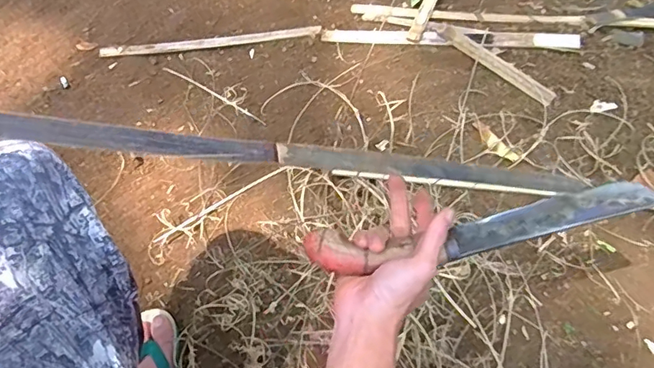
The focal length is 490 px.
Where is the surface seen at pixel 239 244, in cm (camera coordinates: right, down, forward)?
(-15.1, 10.2, 84.4)

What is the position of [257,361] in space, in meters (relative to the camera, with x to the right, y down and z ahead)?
(-0.104, 0.261, 0.746)

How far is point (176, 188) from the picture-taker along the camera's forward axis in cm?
89.0

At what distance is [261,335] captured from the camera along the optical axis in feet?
2.517

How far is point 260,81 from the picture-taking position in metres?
0.993

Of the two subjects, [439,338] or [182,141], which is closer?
[182,141]

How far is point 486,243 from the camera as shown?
49.2 cm

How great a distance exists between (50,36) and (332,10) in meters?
0.636

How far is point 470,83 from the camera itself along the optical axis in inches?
37.39

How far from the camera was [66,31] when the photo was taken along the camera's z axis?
1.064m

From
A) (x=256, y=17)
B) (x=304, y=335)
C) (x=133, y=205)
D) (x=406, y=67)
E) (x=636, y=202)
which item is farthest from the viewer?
(x=256, y=17)

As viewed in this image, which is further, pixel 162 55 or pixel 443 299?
pixel 162 55

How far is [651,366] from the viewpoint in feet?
2.591

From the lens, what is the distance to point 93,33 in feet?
3.483

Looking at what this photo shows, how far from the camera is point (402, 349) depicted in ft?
2.512

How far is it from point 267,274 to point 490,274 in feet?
1.178

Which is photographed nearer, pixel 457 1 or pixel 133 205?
pixel 133 205

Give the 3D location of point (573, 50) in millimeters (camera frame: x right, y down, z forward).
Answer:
(465, -255, 952)

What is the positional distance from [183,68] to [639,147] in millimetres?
890

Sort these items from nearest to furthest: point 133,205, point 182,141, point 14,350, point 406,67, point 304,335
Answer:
point 182,141 < point 14,350 < point 304,335 < point 133,205 < point 406,67

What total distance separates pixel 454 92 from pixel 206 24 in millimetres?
554

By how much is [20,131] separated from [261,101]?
672 mm

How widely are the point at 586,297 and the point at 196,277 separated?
630 mm
